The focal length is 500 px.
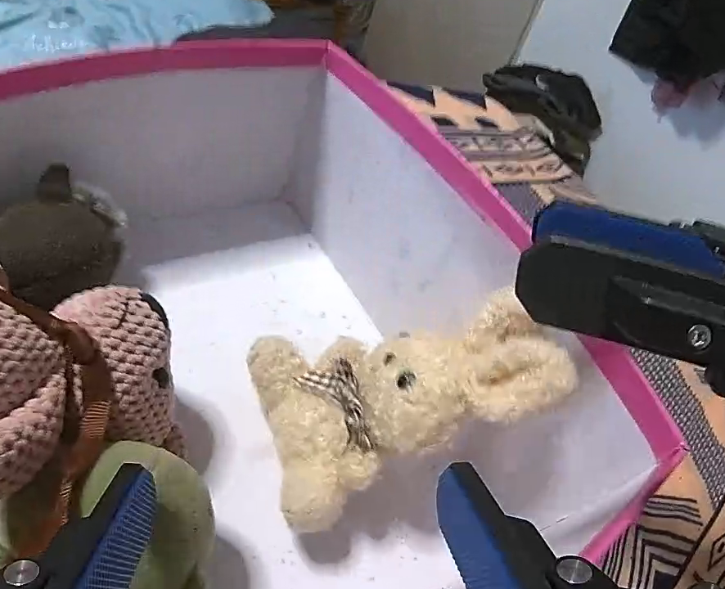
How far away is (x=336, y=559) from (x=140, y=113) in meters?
0.207

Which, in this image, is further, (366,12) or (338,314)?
(366,12)

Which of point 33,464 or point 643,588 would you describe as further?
point 643,588

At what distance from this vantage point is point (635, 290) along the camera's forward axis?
0.269 ft

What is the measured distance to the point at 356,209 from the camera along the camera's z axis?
25.0 centimetres

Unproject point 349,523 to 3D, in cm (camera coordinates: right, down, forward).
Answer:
(-0.4, 9.1, 18.7)

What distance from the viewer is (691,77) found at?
1.032 metres

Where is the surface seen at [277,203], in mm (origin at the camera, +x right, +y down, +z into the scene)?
(-49, -55, 293)

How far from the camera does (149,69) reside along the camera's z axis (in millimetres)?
189

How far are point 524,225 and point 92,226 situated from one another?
170 millimetres

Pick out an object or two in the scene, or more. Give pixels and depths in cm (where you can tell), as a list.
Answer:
- cream fuzzy teddy bear (376, 393): 15.8 cm
- green plush frog (164, 528)

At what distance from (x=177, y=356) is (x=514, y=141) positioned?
1.370ft

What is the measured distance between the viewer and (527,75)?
1.386m

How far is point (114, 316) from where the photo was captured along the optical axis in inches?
5.46

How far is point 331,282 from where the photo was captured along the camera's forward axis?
0.269 metres

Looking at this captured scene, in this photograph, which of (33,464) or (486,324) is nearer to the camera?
(33,464)

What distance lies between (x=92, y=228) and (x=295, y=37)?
0.566 m

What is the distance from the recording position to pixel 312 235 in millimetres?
286
